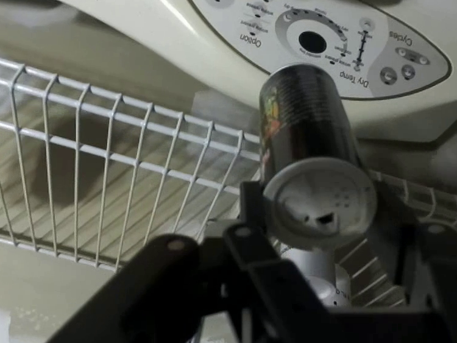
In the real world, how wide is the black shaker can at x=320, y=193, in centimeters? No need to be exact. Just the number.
3
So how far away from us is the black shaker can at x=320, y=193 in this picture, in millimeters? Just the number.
153
